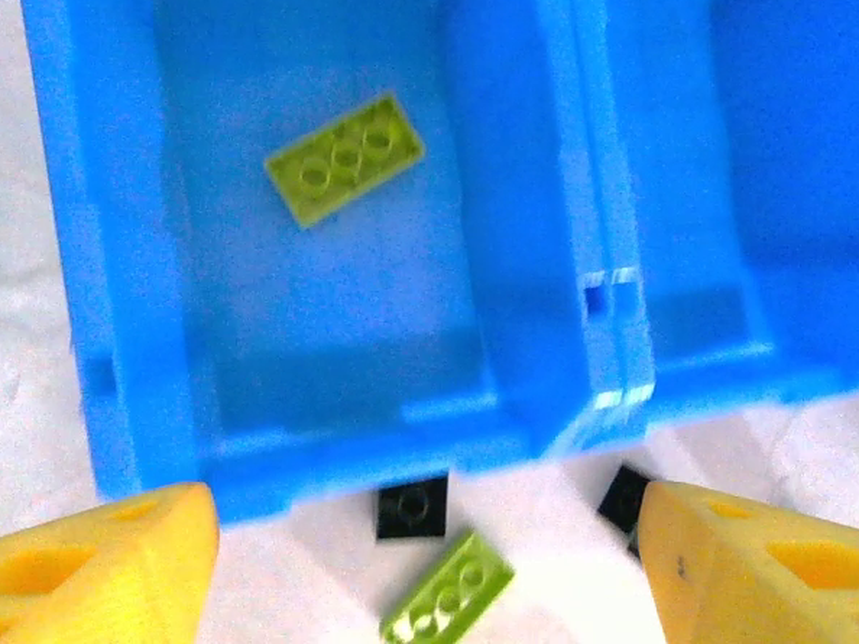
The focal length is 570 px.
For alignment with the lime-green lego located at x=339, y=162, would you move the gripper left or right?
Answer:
left
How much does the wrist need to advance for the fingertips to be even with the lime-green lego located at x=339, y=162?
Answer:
approximately 0.185 m
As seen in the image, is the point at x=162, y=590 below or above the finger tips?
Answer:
below
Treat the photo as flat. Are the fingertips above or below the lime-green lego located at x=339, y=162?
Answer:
below
